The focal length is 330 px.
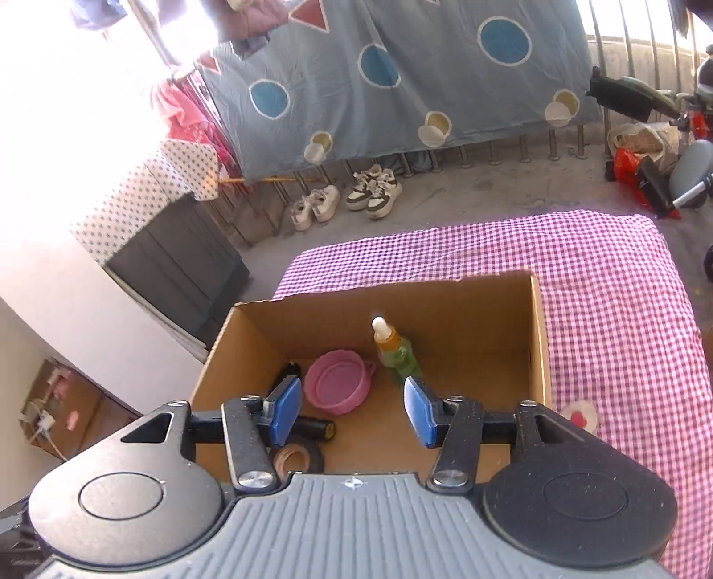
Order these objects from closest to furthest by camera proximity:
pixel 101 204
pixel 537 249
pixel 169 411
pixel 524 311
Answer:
pixel 169 411 < pixel 524 311 < pixel 537 249 < pixel 101 204

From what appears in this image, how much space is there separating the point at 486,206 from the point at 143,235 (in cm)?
121.6

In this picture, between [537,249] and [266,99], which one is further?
[266,99]

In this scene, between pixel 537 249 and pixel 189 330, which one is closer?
pixel 537 249

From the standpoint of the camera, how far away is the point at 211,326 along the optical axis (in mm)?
1195

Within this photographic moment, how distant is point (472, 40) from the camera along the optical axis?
2.882 ft

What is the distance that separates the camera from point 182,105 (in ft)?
4.285

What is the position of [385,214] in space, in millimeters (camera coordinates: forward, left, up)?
(1336, -127, 368)

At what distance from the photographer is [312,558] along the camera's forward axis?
0.040 meters

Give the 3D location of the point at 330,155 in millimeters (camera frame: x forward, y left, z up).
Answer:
(1445, 109, 691)

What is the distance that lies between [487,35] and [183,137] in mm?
1442

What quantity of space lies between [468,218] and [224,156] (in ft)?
4.016

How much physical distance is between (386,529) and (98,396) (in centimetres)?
111.5

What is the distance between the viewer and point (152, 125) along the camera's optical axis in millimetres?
1280

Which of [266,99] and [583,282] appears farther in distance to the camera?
[266,99]

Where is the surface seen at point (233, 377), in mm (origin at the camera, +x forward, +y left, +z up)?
(326, 125, -77)

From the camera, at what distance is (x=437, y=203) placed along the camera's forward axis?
1269 mm

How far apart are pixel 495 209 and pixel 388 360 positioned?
1042mm

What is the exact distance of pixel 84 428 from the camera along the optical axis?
2.338ft

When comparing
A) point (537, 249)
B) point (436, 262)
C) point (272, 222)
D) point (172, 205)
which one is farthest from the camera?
point (272, 222)

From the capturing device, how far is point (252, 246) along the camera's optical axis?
64.50 inches

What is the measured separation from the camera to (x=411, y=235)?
0.478 meters

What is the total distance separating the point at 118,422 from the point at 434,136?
1.636 m
